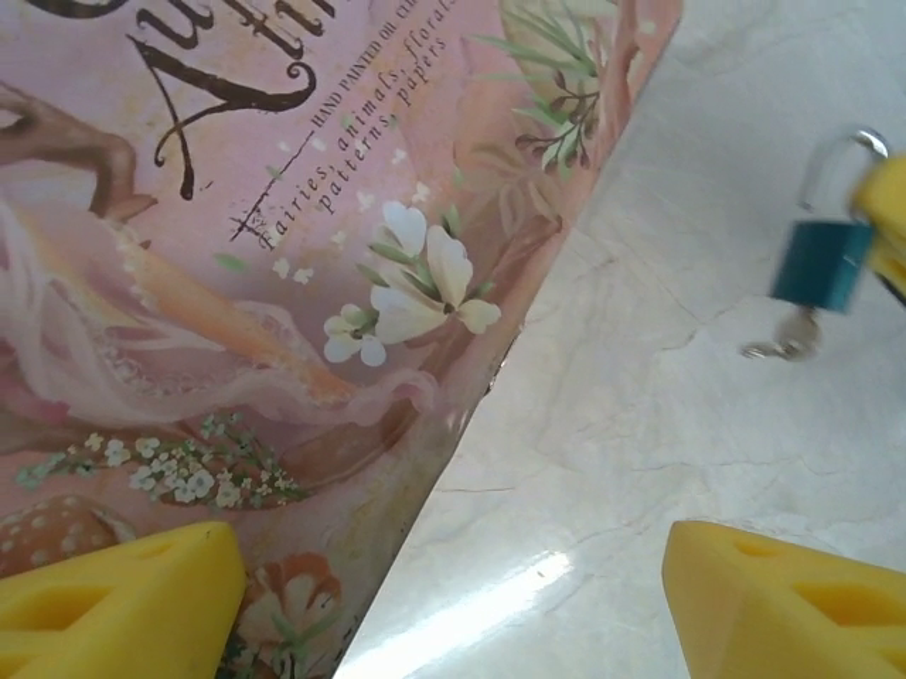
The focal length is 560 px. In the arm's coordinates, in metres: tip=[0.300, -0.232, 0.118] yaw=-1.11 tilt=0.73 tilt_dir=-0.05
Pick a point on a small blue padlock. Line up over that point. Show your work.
Small blue padlock: pixel (823, 263)
Going straight down, the gripper lands at: (415, 535)
Gap right in the picture ≈ 0.115 m
Gap up in the picture ≈ 0.066 m
Picture right, in the arm's axes = (cos(yaw), sin(yaw)) = (cos(-1.11), sin(-1.11)) = (0.445, -0.896)
Picture up, in the arm's axes = (-sin(yaw), cos(yaw)) = (0.896, 0.445)
Move = gap right × picture right + gap up × picture up = 0.115 × (0.445, -0.896) + 0.066 × (0.896, 0.445) = (0.110, -0.074) m
New position = tip + move = (0.300, -0.232) + (0.110, -0.074) = (0.410, -0.306) m
Length of the move = √(0.110² + (-0.074)²) = 0.133 m
Lined up to begin with (within 0.02 m)? 0.133 ≥ 0.02, so no
